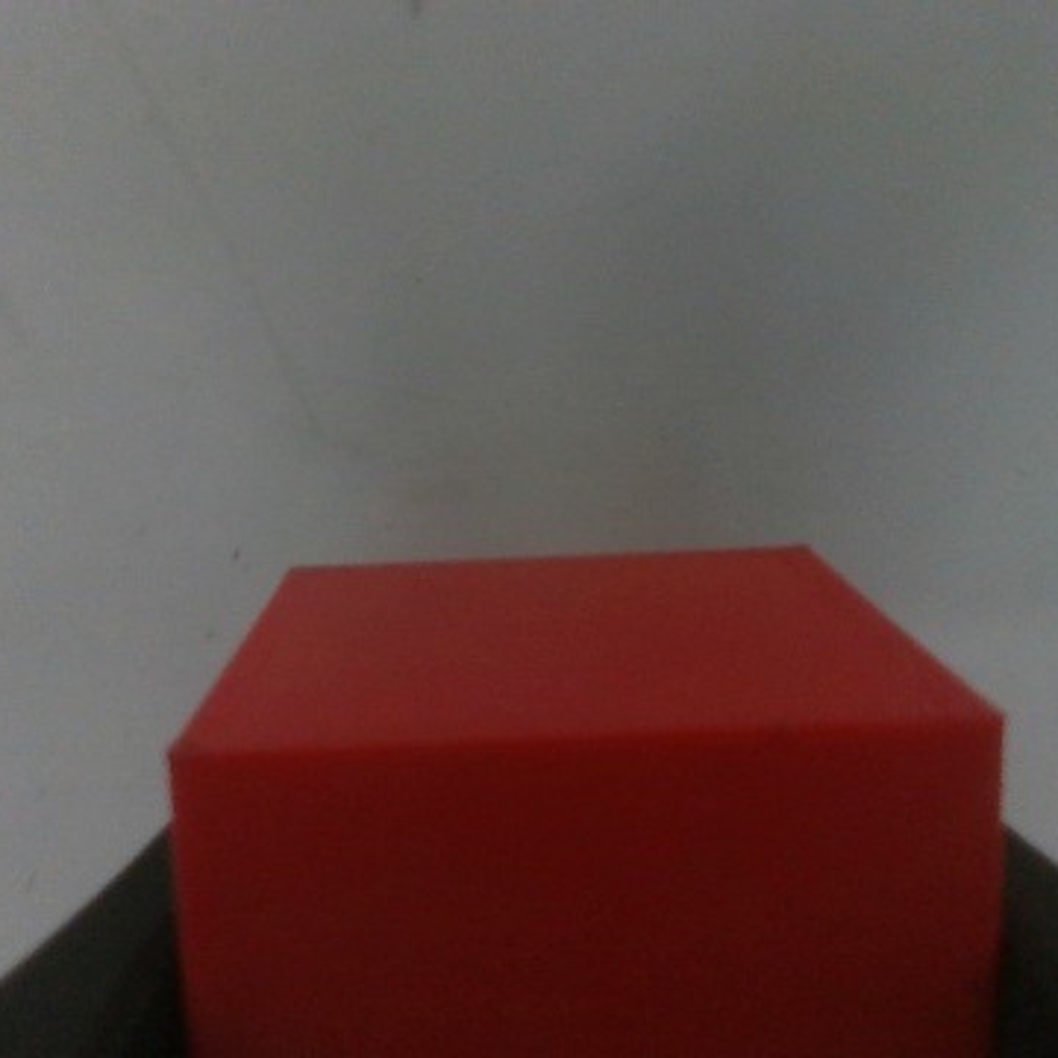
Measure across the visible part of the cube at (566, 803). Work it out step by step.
Actual size ≈ 5.6 cm
Endpoints: (171, 803), (1000, 803)
Size in the image = 1000 - 171 = 829 px
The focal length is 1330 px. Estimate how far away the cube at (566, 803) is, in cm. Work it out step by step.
Depth = focal length × actual size / size in the image = 1330 × 5.6 / 829 = 9.0 cm
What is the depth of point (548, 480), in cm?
16.8
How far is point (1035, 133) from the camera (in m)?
0.169
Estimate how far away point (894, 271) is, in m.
0.169
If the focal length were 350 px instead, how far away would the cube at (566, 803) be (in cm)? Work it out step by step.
Depth = focal length × actual size / size in the image = 350 × 5.6 / 829 = 2.4 cm
